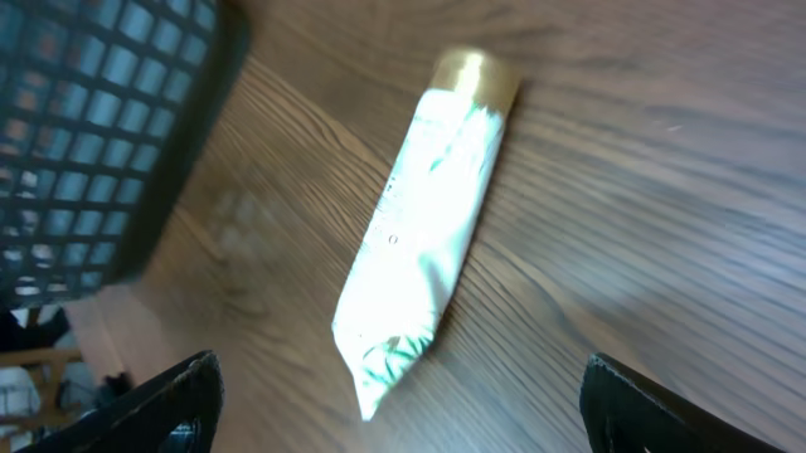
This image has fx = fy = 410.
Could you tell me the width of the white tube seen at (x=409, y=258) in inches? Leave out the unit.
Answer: 2.3
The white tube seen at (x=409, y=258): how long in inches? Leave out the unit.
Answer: 7.8
